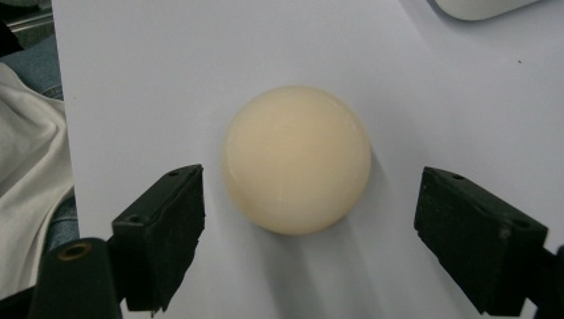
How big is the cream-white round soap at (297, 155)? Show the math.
True size ≈ 6.7 cm
Edges: (262, 226), (329, 93)
Size in the image = √((329 - 262)² + (226 - 93)²) = 149 px
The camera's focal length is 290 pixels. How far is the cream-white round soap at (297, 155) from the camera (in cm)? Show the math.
Depth = focal length · true size / size in the image = 290 · 6.7 / 149 = 13.0 cm
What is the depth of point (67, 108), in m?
0.175
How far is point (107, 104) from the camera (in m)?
0.175
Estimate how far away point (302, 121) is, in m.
0.125
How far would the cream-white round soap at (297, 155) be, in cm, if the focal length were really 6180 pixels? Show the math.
Depth = focal length · true size / size in the image = 6180 · 6.7 / 149 = 277.9 cm
